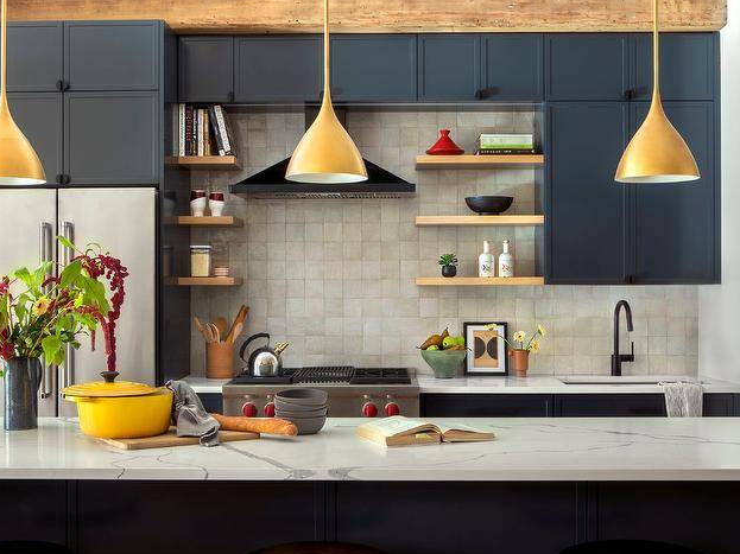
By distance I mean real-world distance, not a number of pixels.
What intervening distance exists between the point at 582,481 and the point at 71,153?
3.26 m

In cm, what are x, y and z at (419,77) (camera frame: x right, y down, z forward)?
(27, -109, 476)

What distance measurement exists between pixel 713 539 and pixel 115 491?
1.72m

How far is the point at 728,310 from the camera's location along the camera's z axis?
471 centimetres

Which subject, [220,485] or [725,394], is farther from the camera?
[725,394]

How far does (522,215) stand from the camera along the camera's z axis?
501cm

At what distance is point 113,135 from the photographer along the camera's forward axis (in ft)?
14.8

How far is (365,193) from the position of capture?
4816mm

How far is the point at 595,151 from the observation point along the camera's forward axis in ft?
15.6

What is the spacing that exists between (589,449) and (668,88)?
293cm

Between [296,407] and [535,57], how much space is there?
112 inches

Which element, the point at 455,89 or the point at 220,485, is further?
the point at 455,89

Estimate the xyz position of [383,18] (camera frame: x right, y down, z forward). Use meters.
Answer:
(0.07, -1.41, 4.72)

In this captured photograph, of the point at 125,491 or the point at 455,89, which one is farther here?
the point at 455,89

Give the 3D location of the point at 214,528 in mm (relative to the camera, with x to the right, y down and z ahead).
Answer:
(-444, 719, 2466)

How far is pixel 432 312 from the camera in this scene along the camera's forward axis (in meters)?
5.14

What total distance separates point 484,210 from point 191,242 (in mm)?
1722

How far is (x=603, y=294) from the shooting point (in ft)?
16.9

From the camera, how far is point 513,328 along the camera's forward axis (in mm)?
5149

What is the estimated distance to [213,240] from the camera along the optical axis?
5.14 m

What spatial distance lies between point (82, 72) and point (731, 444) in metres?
3.58
